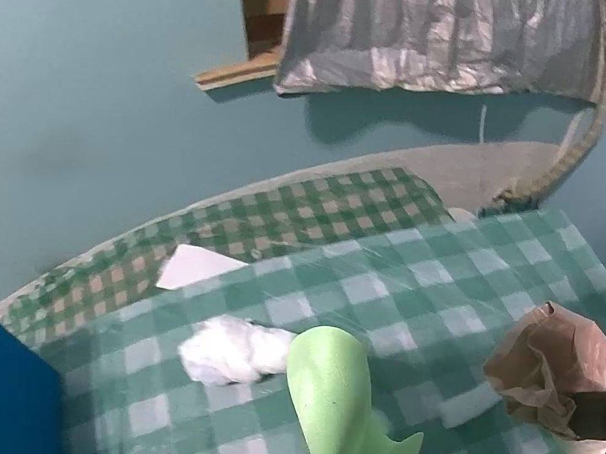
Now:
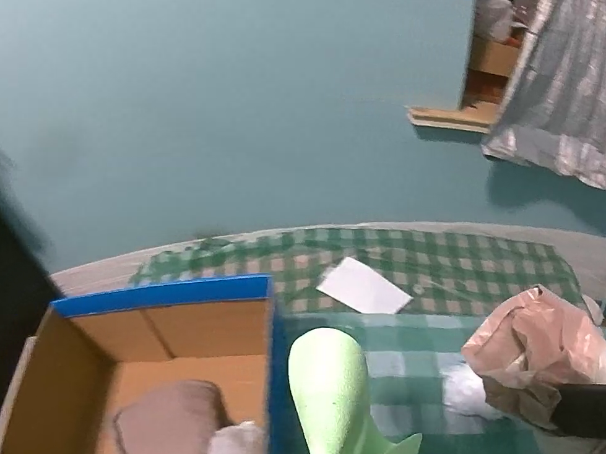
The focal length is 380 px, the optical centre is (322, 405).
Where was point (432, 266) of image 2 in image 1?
[269, 225]
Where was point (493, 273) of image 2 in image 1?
[338, 213]
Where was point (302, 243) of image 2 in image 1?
[135, 245]
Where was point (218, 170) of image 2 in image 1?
[35, 204]
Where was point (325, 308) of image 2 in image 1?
[166, 303]
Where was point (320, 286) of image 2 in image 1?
[159, 282]
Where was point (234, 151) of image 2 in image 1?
[43, 181]
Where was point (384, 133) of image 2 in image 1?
[178, 111]
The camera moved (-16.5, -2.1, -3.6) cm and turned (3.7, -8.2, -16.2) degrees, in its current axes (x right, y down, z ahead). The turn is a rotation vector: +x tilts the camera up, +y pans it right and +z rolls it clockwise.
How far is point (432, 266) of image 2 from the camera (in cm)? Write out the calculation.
Same point in image 1: (269, 225)
Lens distortion: too large to triangulate
Depth ≈ 85.8 cm
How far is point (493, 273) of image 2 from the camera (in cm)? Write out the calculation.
Same point in image 1: (338, 213)
Lens distortion: too large to triangulate
Depth ≈ 85.9 cm
